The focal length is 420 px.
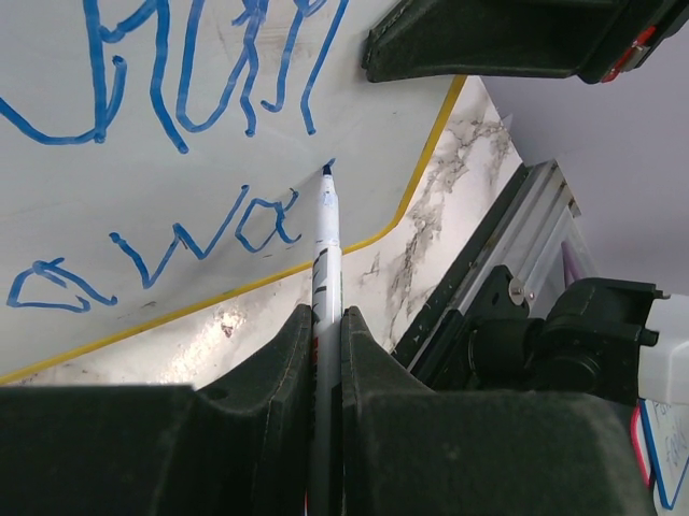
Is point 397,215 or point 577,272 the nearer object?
point 397,215

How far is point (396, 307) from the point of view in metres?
0.350

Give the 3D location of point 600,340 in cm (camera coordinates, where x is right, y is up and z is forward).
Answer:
(16.9, -5.1, 27.8)

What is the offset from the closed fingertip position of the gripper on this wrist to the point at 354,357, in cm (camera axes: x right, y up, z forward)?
(0.8, -0.3, -5.2)

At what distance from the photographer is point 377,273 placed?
34.1 cm

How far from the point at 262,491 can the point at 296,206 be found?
4.88 inches

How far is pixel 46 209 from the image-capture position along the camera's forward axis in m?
0.114

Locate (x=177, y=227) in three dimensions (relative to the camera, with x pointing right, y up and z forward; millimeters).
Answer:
(-60, 13, 147)

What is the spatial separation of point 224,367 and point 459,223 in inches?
10.70

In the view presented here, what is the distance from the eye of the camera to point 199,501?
42 mm

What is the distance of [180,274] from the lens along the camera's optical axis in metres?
0.172

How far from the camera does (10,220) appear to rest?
110 millimetres

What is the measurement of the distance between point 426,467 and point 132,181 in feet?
0.389

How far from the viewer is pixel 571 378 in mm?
290

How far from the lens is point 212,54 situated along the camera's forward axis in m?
0.102

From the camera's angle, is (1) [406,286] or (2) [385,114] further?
(1) [406,286]

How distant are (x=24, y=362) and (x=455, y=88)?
0.202 m

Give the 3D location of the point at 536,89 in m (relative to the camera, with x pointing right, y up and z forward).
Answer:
(0.235, 0.215, 0.517)

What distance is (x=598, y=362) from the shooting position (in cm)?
28.3

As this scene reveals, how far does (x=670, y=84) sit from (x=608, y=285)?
0.913 feet

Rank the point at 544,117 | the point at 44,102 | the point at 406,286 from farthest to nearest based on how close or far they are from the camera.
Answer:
1. the point at 544,117
2. the point at 406,286
3. the point at 44,102

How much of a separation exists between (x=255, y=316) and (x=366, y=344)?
0.175 m

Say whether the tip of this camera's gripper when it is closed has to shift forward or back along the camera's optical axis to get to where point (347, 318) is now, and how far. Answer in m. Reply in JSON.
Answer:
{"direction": "back", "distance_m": 0.021}

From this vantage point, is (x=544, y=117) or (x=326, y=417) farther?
(x=544, y=117)

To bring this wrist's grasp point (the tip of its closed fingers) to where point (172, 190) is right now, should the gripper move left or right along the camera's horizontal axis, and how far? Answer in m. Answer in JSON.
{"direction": "left", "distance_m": 0.048}

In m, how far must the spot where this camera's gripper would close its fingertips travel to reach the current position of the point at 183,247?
0.061

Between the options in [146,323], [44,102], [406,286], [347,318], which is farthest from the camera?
[406,286]
